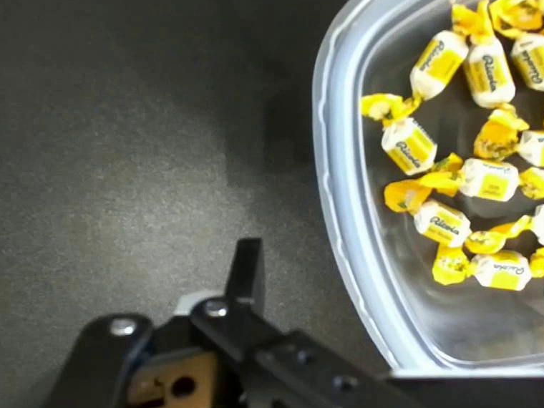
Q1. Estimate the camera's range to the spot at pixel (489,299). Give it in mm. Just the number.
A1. 234

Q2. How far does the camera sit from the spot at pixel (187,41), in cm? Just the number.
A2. 22.5

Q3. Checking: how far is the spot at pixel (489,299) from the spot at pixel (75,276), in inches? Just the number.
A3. 7.5

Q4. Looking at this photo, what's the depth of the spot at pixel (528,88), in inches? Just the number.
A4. 8.9

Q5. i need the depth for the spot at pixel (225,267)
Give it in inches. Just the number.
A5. 9.8

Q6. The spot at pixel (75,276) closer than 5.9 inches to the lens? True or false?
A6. False

